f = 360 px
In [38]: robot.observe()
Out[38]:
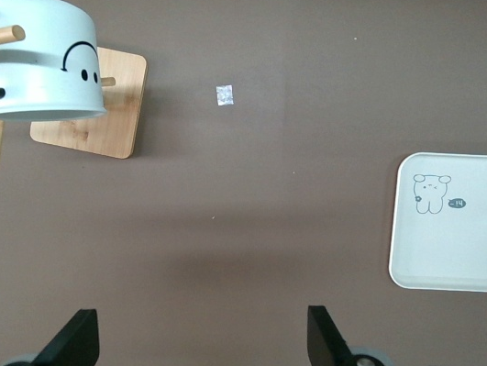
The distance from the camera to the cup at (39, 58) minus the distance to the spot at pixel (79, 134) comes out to -28.3 cm.
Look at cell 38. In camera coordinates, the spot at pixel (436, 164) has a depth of 57.0 cm.
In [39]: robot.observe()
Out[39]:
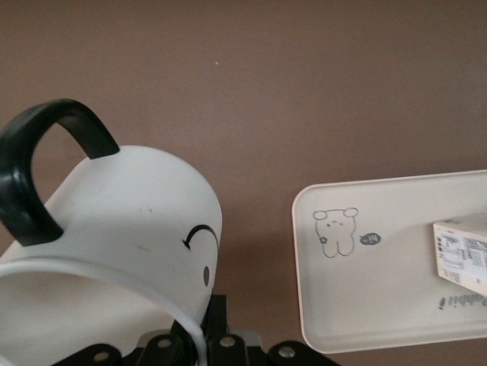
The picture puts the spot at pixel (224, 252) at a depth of 46.3 cm.
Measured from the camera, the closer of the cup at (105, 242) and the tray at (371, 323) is the cup.
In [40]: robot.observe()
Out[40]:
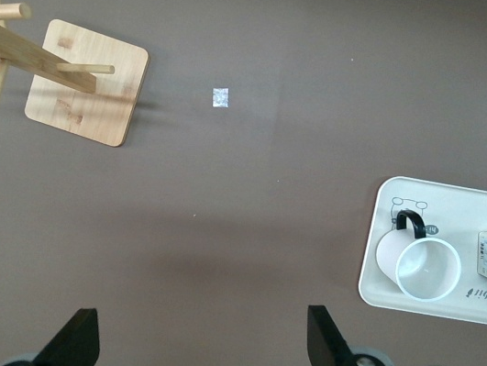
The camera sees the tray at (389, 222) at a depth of 59.6 cm.
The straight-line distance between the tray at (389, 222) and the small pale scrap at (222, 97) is 34.2 cm.
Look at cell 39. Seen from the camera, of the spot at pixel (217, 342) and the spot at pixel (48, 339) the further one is the spot at pixel (48, 339).
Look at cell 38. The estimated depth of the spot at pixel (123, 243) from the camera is 57.2 cm.
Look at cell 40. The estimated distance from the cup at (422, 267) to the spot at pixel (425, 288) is 5.1 cm.
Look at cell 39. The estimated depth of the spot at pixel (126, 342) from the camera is 18.4 cm.
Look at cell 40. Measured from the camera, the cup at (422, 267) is 60.3 cm away.
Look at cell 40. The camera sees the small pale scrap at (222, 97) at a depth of 56.6 cm.
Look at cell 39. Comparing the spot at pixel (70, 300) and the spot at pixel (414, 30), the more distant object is the spot at pixel (414, 30).
